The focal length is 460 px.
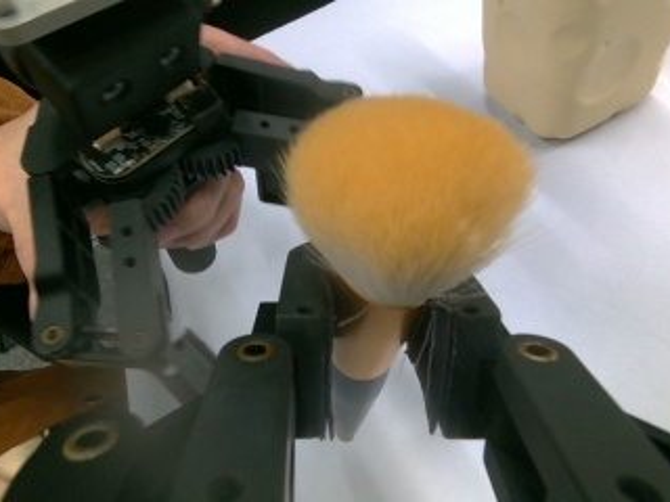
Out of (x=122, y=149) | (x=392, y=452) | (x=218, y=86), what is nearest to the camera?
(x=122, y=149)

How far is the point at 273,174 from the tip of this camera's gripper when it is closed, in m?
0.071

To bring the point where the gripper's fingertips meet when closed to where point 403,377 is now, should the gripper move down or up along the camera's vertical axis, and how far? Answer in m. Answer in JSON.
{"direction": "down", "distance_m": 0.058}

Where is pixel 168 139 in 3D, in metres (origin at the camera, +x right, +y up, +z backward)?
(-0.054, 0.036, -0.146)

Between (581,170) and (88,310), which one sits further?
(581,170)

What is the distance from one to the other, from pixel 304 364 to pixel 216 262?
245 mm

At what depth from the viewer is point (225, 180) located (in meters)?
0.188

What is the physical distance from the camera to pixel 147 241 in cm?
13.6

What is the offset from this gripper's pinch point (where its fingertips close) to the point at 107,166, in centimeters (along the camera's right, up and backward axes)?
(-7.8, 3.3, -2.7)

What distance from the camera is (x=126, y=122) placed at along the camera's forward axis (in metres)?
0.147

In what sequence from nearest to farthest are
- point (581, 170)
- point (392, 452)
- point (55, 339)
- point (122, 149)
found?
point (55, 339)
point (122, 149)
point (392, 452)
point (581, 170)

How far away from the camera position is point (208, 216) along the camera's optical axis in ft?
0.616

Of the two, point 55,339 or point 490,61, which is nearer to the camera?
point 55,339

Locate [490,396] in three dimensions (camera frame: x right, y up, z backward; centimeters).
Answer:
(2.6, -2.4, -7.7)

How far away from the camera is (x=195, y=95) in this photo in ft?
0.505

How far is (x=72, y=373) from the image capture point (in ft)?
1.366

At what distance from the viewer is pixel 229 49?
7.29 inches

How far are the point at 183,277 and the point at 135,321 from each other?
0.190 metres

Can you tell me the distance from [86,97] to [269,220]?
189 millimetres

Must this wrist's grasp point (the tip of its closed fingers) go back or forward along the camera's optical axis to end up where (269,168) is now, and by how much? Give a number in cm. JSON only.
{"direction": "forward", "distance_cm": 5.2}

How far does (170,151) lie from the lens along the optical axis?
14.7cm

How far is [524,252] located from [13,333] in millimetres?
482

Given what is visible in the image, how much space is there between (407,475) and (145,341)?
144 millimetres

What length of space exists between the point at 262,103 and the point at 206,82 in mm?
21

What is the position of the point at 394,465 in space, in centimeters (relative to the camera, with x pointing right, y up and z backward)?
(2.8, -10.0, -21.2)

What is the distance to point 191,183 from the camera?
6.53 inches
